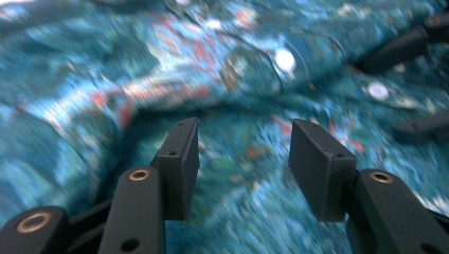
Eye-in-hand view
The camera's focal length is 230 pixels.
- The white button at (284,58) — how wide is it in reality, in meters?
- Something like 0.013 meters.
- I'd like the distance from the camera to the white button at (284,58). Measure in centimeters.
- 14.8 centimeters from the camera.
